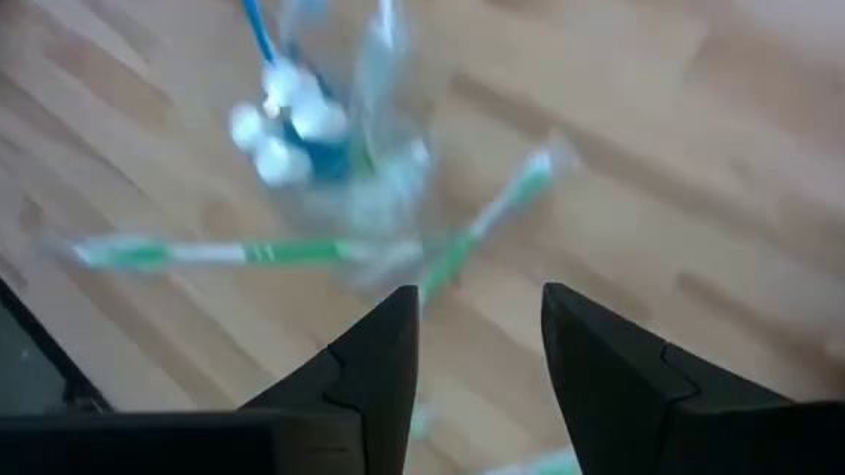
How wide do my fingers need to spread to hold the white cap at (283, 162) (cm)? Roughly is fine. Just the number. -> 3
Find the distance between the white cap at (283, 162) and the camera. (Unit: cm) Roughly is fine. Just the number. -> 26
